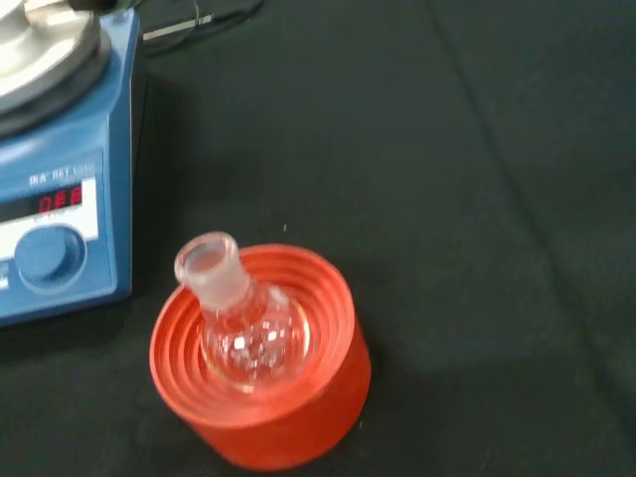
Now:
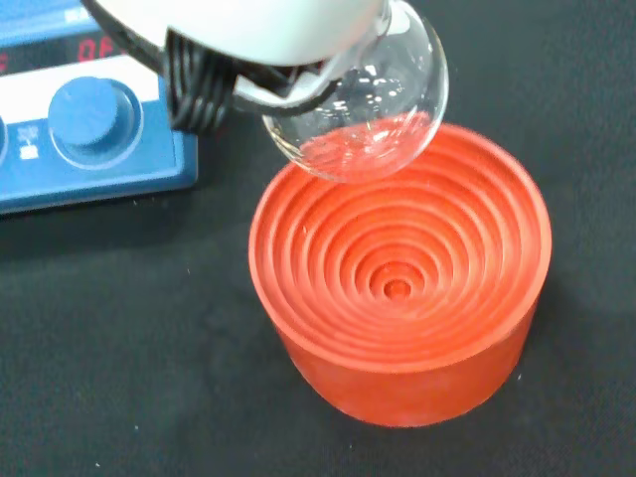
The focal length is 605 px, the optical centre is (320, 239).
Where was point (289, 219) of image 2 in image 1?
[184, 324]
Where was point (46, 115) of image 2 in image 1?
[13, 255]
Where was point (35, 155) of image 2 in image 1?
[6, 285]
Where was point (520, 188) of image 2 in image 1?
[339, 287]
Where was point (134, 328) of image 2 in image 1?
[81, 413]
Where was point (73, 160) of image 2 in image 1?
[33, 287]
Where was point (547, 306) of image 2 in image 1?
[383, 369]
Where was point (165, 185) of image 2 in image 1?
[105, 300]
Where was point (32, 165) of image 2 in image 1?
[4, 293]
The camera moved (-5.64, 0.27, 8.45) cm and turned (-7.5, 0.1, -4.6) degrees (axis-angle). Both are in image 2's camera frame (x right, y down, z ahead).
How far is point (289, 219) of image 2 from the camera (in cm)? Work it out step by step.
Same point in image 1: (184, 324)
Lens distortion: small
Without the rotation = (184, 324) rotated by (7.5, -0.1, 4.6) degrees = (181, 233)
Parallax in x = 181 - 289 = -108 px
Pixels from centre = 181 - 320 = -139 px
Depth = (focal length · move right - pixels from centre · move ahead) / parallax = (605 · (-5.64) - (-139) · 8.45) / (-108) = (-3412.2 - (-1174.55)) / (-108) = -2237.65 / (-108) = 20.7 cm
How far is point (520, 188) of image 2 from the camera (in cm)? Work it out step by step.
Same point in image 1: (339, 287)
Lens distortion: small
Without the rotation = (339, 287) rotated by (7.5, -0.1, 4.6) degrees = (337, 209)
Parallax in x = 337 - 520 = -183 px
Pixels from centre = 337 - 320 = 17 px
Depth = (focal length · move right - pixels from centre · move ahead) / parallax = (605 · (-5.64) - 17 · 8.45) / (-183) = (-3412.2 - 143.65) / (-183) = -3555.85 / (-183) = 19.4 cm
